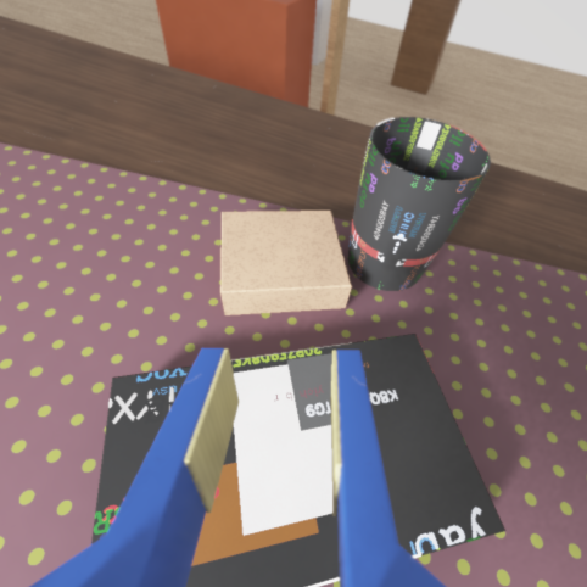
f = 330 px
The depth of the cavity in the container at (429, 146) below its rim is 3in.
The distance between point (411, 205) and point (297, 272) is 3in.
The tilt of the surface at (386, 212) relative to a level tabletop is 89°.
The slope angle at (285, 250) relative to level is 0°.
